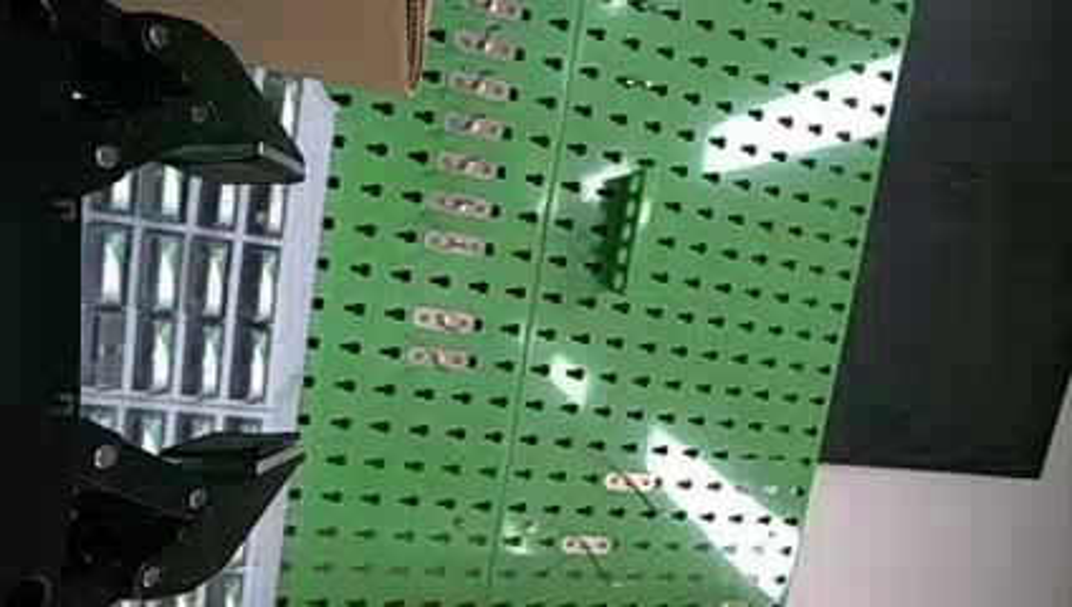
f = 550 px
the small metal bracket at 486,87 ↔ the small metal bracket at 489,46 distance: 4.8 cm.
